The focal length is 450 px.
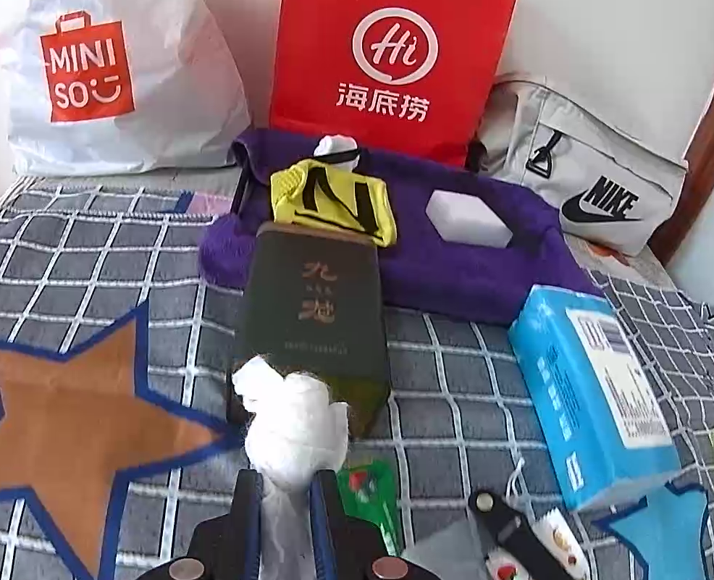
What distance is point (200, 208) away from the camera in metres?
0.381

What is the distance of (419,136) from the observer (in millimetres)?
473

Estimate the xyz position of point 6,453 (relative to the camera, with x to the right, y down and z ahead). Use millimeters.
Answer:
(-192, 84, 177)

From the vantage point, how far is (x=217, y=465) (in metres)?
0.215

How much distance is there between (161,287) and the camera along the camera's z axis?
0.978 feet

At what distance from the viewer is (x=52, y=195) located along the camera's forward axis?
13.63 inches

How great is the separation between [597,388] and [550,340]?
0.051 meters

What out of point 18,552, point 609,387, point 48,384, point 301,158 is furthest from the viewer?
point 301,158

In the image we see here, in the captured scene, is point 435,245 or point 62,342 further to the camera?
point 435,245

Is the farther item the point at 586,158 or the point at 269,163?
the point at 586,158

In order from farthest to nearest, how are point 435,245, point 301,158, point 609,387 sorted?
point 301,158 > point 435,245 > point 609,387

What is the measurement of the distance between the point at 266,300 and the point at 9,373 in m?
0.172

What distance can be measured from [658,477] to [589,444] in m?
0.065

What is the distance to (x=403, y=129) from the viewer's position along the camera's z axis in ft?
1.535

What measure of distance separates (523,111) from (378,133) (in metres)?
0.181

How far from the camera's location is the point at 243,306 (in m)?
0.228

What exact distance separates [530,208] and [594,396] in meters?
0.293

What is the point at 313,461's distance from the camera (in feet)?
0.359

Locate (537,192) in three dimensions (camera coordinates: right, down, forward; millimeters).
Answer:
(224, -126, 513)

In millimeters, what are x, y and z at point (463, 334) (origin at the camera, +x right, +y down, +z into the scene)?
(83, 32, 342)

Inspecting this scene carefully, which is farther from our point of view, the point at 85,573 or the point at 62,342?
the point at 62,342

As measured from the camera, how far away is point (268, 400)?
0.380ft

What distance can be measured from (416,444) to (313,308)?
0.105 metres
